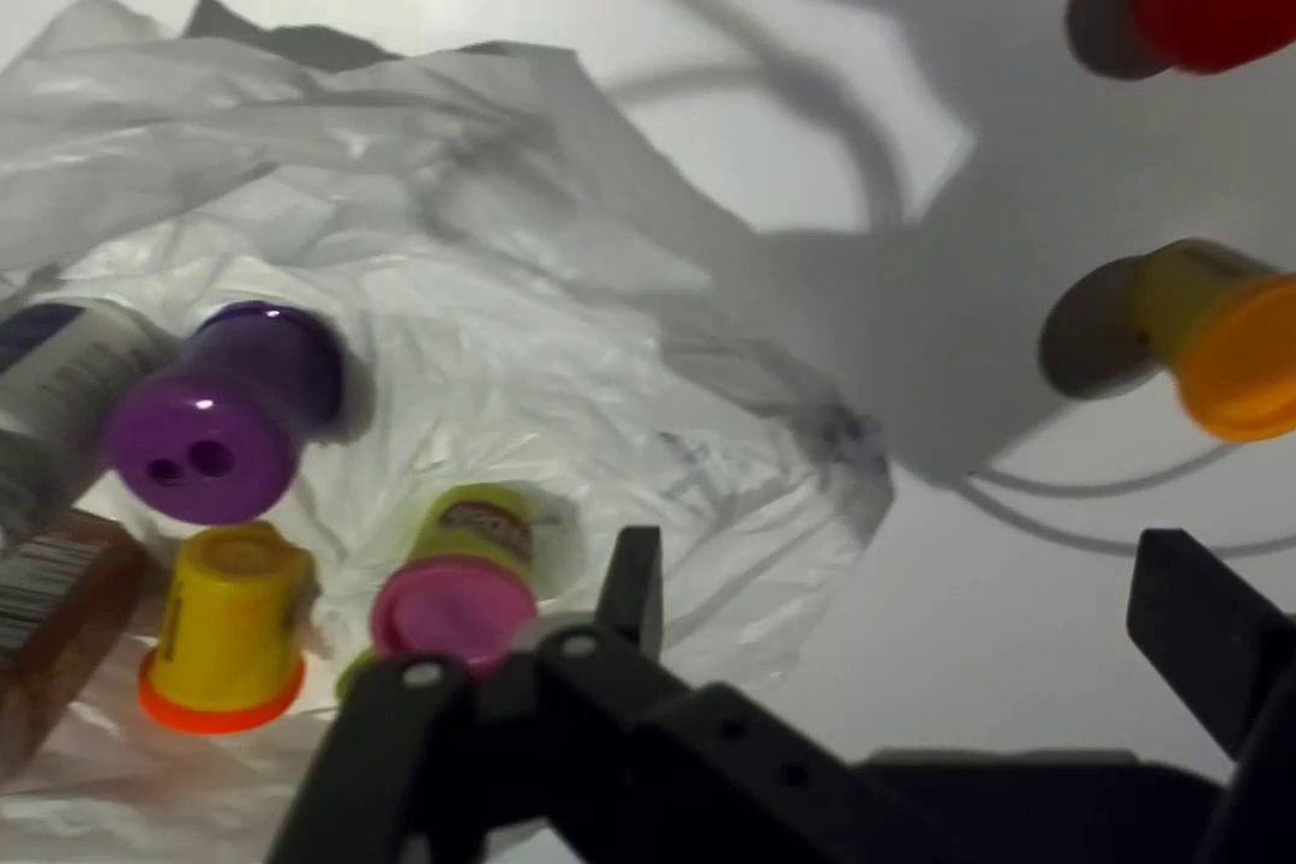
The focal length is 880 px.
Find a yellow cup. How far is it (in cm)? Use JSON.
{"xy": [221, 676], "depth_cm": 28.9}
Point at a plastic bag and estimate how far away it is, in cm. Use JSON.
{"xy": [387, 193], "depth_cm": 20.5}
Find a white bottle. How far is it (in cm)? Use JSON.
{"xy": [55, 361], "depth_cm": 23.5}
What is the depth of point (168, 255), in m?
0.253
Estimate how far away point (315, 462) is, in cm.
29.3
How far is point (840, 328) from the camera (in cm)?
29.4
